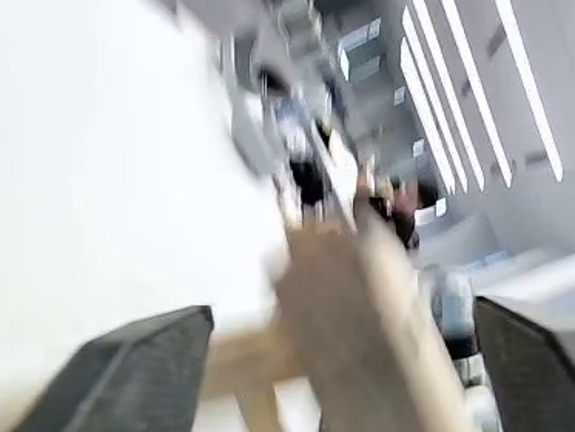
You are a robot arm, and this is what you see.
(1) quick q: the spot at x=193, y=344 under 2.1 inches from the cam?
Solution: no
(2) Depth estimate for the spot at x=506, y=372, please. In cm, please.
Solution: 7.8 centimetres or so.
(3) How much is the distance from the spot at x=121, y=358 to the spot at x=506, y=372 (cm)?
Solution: Approximately 6.5 centimetres.
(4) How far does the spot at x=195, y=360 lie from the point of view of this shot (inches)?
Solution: 3.6 inches, roughly.
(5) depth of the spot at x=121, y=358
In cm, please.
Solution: About 6.6 centimetres.
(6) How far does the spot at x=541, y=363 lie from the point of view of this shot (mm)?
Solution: I'd say 67 millimetres.
